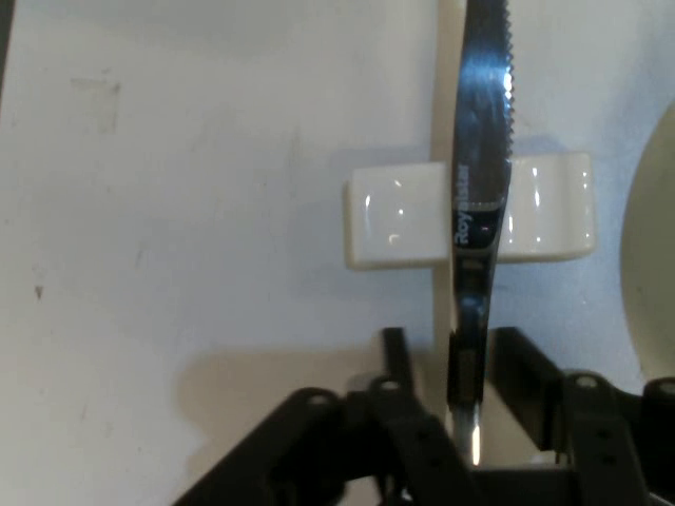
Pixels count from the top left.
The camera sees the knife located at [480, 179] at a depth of 7.6 in.
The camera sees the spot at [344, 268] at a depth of 8.5 in.
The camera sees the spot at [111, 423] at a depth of 8.8 in.
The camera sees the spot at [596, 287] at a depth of 8.1 in.
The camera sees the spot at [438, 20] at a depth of 8.5 in.
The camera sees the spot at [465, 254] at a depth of 7.6 in.
